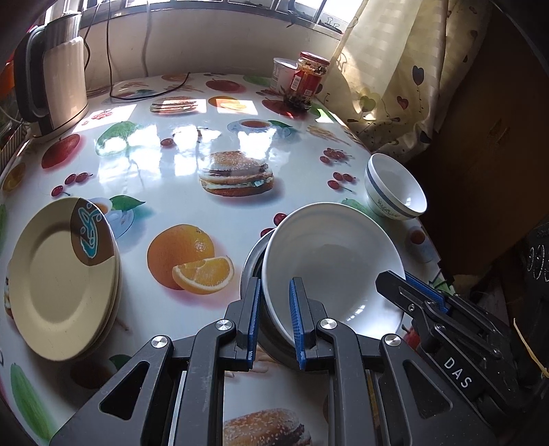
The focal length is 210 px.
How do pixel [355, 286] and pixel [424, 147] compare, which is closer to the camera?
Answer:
pixel [355, 286]
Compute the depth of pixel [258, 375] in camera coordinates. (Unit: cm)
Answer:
14.2
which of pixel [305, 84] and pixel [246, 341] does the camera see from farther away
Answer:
pixel [305, 84]
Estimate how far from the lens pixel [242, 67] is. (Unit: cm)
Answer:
47.8
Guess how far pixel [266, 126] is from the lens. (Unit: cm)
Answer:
33.3
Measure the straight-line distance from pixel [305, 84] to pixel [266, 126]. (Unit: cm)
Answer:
14.6
